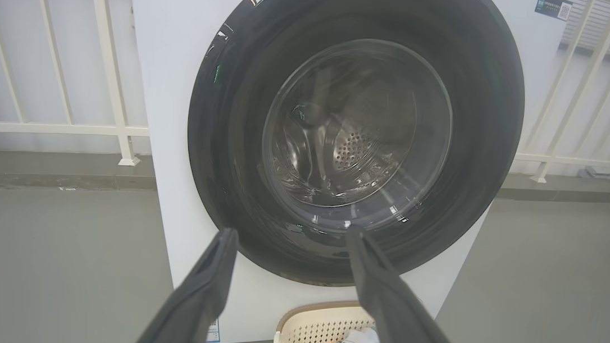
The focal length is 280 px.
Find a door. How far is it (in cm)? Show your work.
Position in the image: (221, 129)
Edges: (187, 137), (519, 137)
Apparent size = 519 - 187 = 332 px
Real size ≈ 45.3 cm
Distance = focal length · real size / apparent size = 280 · 45.3 / 332 = 38.2 cm
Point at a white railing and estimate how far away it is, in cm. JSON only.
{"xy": [53, 126], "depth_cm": 101.4}
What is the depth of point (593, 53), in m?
1.18
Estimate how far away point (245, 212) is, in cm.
41.2
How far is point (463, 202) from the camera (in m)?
0.45
